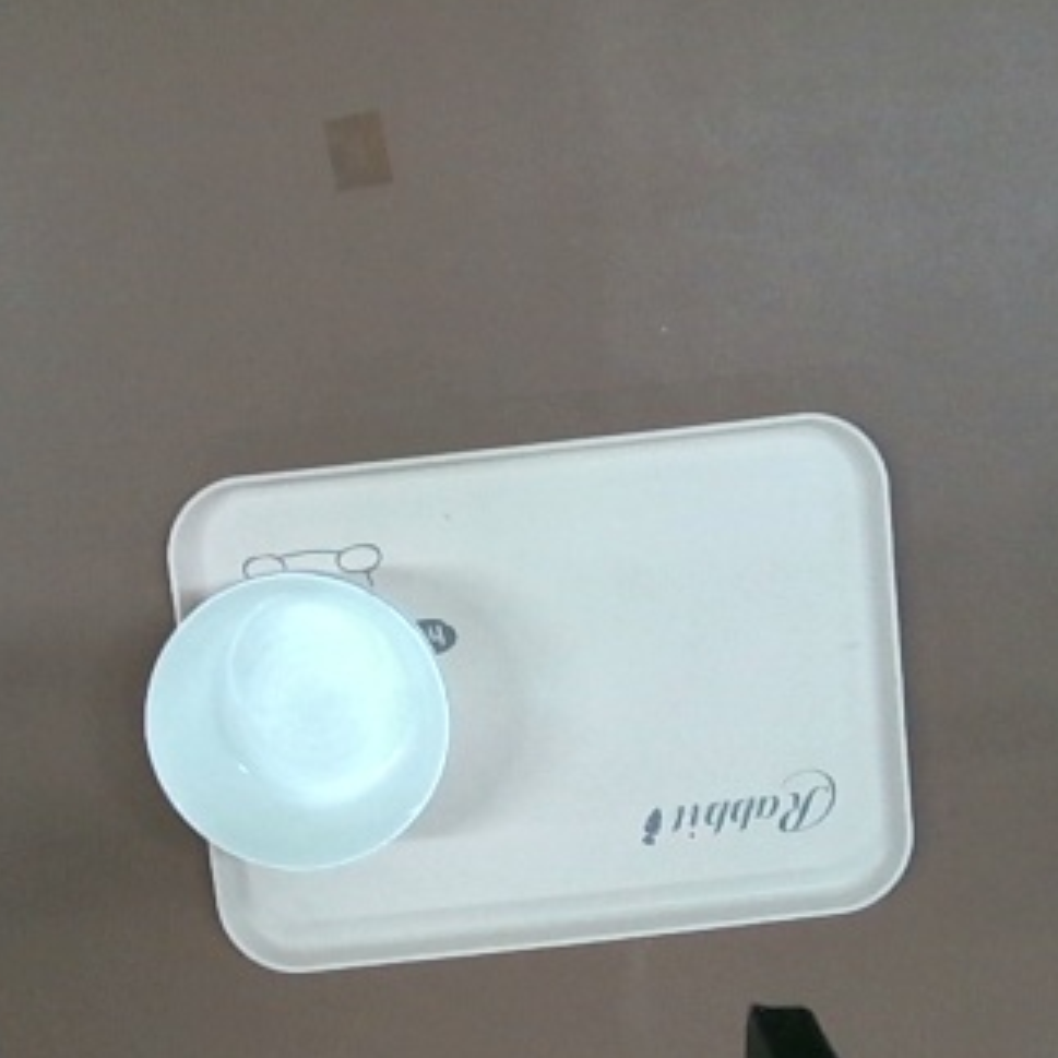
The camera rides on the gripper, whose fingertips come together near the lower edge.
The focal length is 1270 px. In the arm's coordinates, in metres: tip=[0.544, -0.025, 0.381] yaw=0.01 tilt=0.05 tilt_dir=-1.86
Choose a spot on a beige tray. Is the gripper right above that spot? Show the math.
Beige tray: at (709, 607)
Spot straight below the gripper: (446, 577)
Offset right in the image ≈ 0.112 m
Offset up in the image ≈ -0.015 m
Image right, in the arm's axes = (cos(yaw), sin(yaw)) = (cos(0.01), sin(0.01)) = (1.000, 0.010)
Image up, in the arm's axes = (-sin(yaw), cos(yaw)) = (-0.010, 1.000)
Move = offset right × image right + offset up × image up = 0.112 × (1.000, 0.010) + (-0.015) × (-0.010, 1.000) = (0.112, -0.014) m
New position = tip + move = (0.544, -0.025) + (0.112, -0.014) = (0.656, -0.039) m
Length of the move = √(0.112² + (-0.014)²) = 0.113 m
Lined up (within 0.02 m)? 0.113 ≥ 0.02, so no
